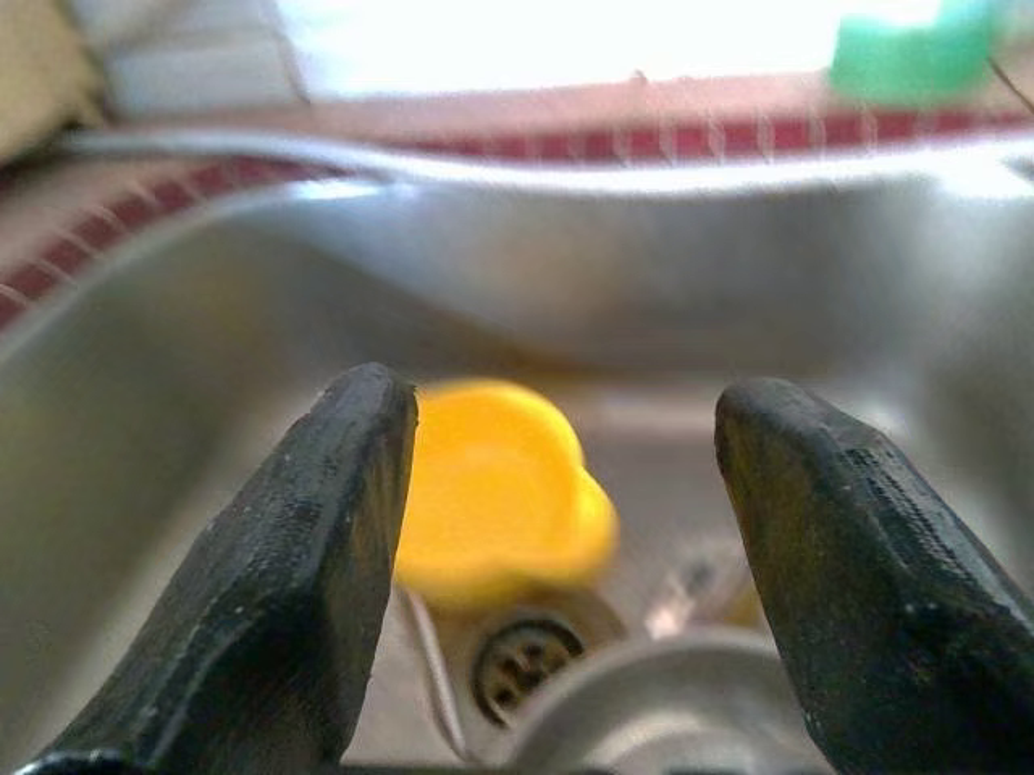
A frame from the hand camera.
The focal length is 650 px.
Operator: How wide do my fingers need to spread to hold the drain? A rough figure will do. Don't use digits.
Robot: Twenty-eight millimetres
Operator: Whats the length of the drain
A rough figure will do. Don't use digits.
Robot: Forty-seven millimetres
